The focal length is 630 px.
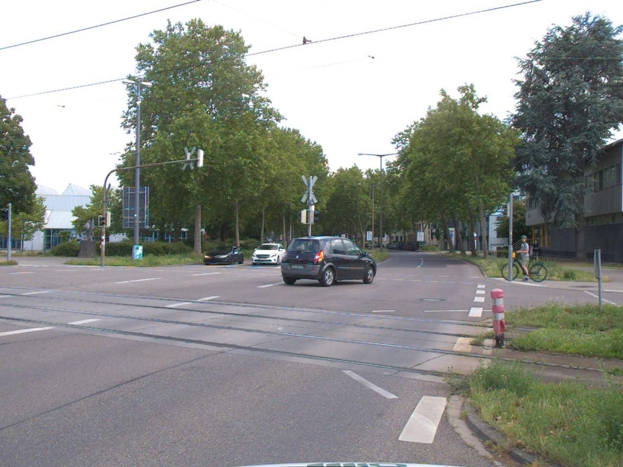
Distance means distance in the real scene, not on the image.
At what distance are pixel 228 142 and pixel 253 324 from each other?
35978mm

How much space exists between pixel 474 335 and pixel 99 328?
6.21 m

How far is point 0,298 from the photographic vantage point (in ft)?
52.7

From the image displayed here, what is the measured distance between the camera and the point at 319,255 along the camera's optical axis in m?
20.4

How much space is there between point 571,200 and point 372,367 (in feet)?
139

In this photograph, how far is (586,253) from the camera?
56461mm

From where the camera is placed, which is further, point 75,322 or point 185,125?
point 185,125

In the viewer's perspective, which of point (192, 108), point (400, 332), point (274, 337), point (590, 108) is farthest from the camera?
point (192, 108)

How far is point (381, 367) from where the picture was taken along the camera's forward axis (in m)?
7.73

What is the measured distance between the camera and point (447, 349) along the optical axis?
891cm

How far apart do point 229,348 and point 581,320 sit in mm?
6673

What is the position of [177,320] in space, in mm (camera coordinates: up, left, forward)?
(-1570, 2555, 12033)

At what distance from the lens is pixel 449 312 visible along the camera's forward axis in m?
13.6

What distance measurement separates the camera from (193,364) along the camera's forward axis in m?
7.54

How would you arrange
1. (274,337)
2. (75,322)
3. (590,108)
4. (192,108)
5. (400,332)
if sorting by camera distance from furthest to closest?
1. (192,108)
2. (590,108)
3. (75,322)
4. (400,332)
5. (274,337)

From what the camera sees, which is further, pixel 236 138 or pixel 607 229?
pixel 607 229

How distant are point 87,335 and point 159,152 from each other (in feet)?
116

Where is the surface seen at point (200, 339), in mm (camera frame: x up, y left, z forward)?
(-1560, 1708, 9729)

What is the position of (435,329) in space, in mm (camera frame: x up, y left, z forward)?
(-1618, -2184, 11061)

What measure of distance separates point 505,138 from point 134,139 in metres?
28.9

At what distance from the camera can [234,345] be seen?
9.30 m

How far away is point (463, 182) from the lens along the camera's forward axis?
5005 cm

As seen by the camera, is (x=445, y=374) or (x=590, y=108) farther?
(x=590, y=108)
